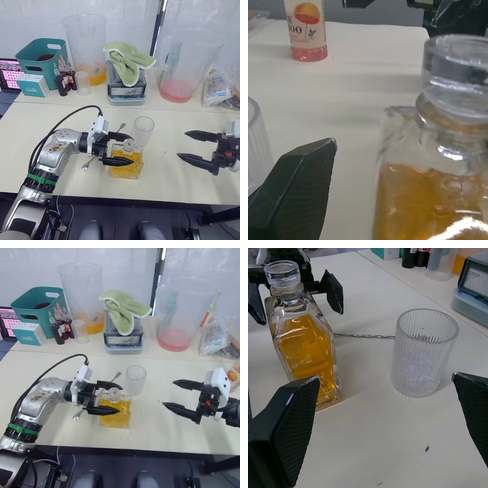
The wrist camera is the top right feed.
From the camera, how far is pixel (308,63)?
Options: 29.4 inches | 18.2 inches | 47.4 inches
18.2 inches

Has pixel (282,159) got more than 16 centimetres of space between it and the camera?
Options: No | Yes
No

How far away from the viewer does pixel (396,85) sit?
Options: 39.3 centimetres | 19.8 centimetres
39.3 centimetres

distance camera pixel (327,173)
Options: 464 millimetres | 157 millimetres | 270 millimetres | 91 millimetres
91 millimetres

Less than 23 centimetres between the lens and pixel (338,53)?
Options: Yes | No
No

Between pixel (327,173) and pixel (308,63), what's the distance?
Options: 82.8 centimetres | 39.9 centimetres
39.9 centimetres

